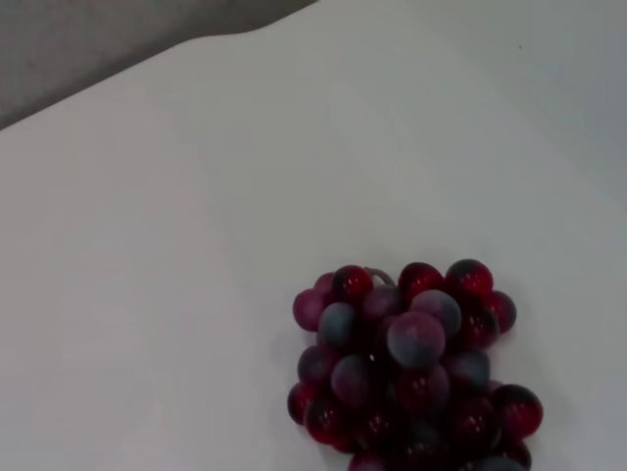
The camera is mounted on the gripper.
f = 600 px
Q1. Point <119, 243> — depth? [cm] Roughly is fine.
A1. about 33 cm

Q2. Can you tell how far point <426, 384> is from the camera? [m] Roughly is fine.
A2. about 0.22 m

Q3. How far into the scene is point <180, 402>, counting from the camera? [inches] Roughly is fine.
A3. about 11 in

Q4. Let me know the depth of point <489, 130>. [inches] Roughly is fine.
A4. about 13 in

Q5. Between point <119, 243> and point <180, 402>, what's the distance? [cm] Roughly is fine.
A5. about 10 cm

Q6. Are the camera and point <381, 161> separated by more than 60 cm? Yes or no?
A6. no

